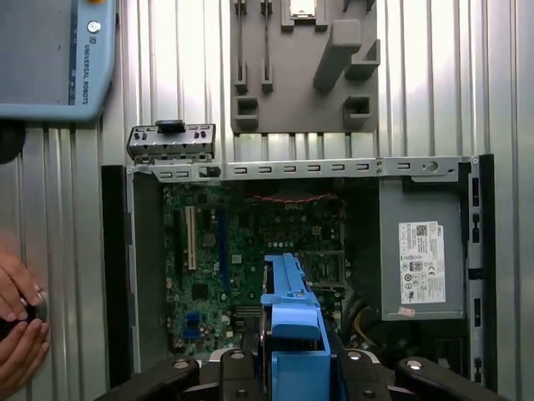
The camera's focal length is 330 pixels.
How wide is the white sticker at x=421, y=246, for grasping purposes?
Around 4.2 centimeters across.
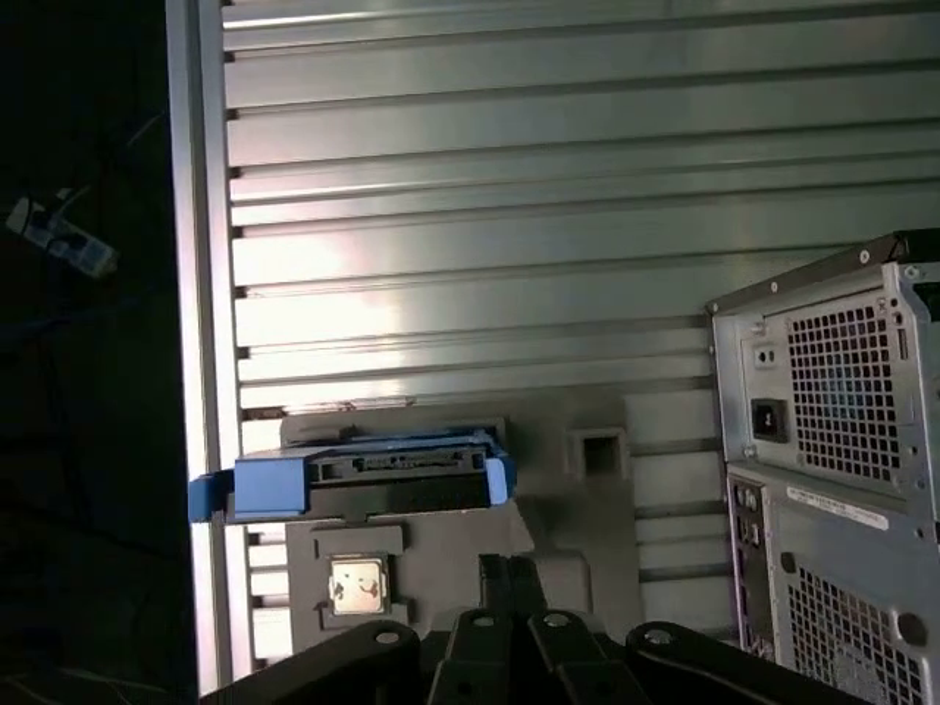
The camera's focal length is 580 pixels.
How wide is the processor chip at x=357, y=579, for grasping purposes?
Around 3.4 centimeters across.
